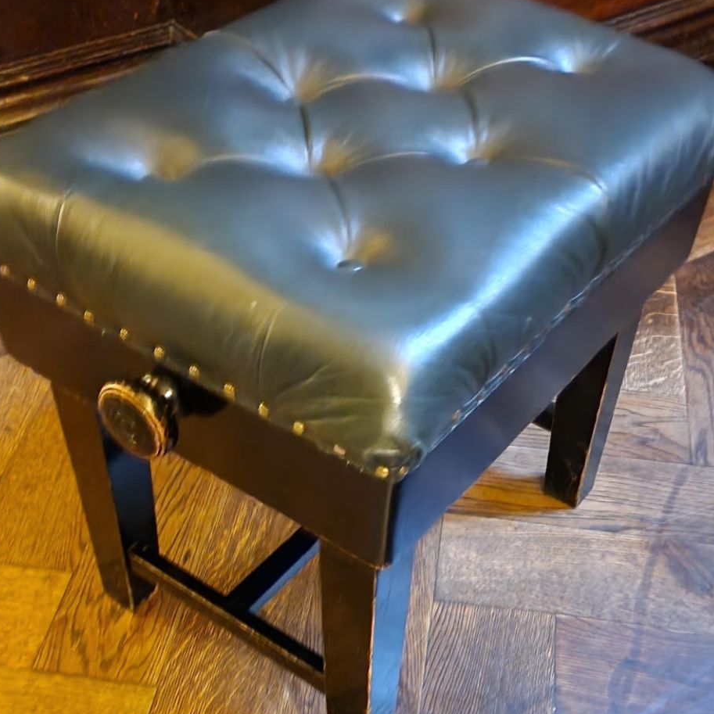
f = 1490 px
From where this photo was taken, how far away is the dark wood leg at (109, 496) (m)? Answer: 1.18 m
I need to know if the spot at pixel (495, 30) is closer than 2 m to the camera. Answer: Yes
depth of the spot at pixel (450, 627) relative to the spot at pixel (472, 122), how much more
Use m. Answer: 0.24 m
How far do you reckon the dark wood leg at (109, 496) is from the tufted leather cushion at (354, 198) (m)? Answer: 0.34 m
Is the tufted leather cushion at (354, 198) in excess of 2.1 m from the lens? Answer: No
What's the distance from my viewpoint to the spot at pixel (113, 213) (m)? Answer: 0.95 m
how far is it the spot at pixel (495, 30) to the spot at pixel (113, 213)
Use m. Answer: 0.36 m
